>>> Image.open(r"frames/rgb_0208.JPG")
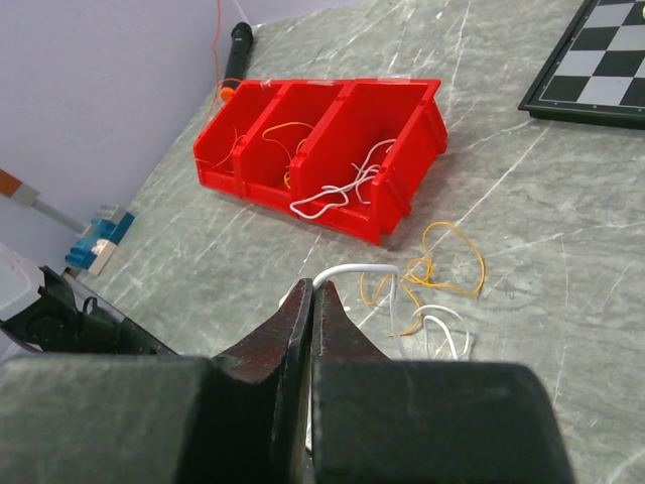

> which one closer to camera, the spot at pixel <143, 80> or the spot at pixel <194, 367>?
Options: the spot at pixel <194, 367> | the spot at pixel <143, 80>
the spot at pixel <194, 367>
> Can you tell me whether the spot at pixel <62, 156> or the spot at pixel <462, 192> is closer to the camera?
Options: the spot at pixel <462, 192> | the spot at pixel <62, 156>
the spot at pixel <462, 192>
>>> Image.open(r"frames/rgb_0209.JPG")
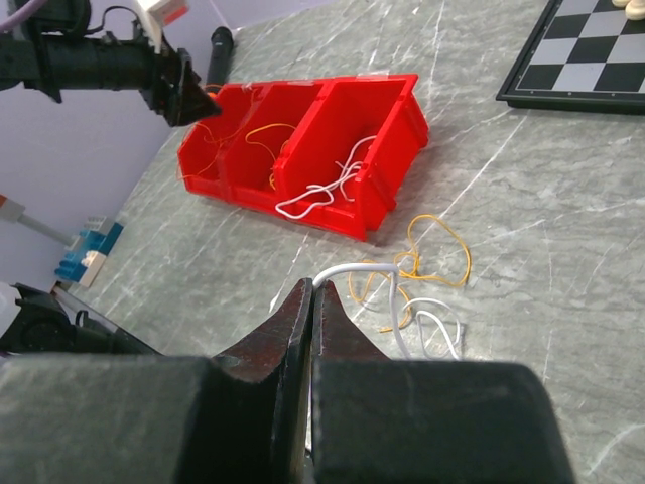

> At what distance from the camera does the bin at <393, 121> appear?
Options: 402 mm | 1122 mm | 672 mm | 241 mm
402 mm
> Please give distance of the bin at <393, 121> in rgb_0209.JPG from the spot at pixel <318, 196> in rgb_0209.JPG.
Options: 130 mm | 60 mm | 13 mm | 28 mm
130 mm
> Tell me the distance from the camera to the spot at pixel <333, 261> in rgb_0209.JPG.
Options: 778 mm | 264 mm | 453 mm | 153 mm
453 mm
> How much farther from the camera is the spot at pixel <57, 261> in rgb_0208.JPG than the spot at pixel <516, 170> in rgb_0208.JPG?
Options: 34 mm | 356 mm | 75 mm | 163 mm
356 mm
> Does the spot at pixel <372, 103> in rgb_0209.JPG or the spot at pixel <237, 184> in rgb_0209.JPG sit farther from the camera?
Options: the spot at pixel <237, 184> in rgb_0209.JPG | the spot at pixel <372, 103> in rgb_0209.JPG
the spot at pixel <237, 184> in rgb_0209.JPG
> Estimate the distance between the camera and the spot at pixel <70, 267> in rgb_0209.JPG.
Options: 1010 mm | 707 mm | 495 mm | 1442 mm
707 mm
